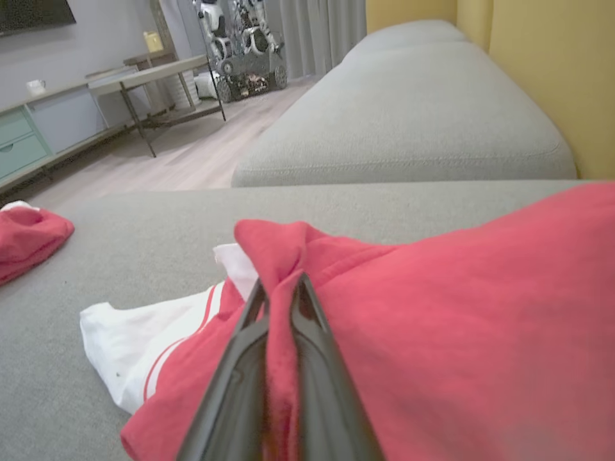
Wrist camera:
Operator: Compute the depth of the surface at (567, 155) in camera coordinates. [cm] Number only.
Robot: 47.4
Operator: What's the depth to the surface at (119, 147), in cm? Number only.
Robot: 241.4
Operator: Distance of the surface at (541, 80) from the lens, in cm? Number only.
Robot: 67.7
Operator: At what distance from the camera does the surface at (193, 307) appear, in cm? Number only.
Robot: 20.4
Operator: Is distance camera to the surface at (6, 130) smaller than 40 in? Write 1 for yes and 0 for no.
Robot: 0
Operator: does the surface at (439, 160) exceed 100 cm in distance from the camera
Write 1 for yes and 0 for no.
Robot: 0
